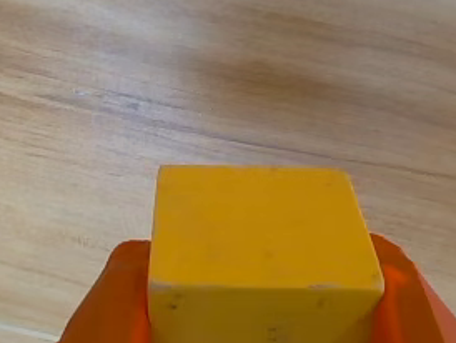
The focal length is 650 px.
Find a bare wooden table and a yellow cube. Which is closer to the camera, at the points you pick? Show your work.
Bare wooden table: at (441, 10), depth: about 20.4 cm
Yellow cube: at (263, 267), depth: about 11.5 cm
Compare the depths: 11.5 < 20.4
Closer: yellow cube
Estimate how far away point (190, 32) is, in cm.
20.9
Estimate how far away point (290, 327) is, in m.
0.116
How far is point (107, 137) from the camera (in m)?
0.225
